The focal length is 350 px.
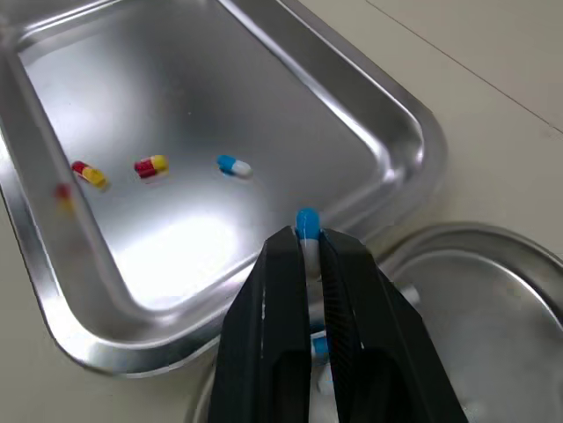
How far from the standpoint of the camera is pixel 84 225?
0.616 ft

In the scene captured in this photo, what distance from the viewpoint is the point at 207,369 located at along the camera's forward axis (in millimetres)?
149

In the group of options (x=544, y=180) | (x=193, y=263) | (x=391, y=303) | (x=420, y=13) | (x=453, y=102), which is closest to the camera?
(x=391, y=303)

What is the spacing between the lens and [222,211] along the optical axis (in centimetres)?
19.1

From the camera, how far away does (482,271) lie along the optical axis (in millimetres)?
167

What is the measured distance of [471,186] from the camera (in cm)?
19.8

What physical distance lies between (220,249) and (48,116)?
0.155 metres

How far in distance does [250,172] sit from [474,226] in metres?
0.121

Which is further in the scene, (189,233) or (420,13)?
(420,13)

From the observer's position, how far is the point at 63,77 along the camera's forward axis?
244 millimetres

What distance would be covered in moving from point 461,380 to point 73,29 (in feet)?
1.152

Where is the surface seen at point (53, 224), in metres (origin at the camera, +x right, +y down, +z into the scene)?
(-0.117, 0.006, 0.173)

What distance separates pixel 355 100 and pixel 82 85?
191 mm

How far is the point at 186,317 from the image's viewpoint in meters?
0.161

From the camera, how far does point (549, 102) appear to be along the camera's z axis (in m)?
0.229

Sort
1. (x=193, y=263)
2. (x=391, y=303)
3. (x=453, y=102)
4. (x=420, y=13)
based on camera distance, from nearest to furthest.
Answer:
(x=391, y=303)
(x=193, y=263)
(x=453, y=102)
(x=420, y=13)

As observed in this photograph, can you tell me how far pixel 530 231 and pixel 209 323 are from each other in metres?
0.173

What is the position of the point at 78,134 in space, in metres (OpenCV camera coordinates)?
(-0.132, -0.051, 0.219)

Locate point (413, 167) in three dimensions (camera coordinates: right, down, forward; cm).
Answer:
(6.9, -2.4, 18.1)

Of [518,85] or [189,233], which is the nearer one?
[189,233]

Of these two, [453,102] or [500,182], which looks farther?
[453,102]

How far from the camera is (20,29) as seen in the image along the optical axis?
0.259m

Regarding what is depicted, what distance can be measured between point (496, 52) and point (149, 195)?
0.268m
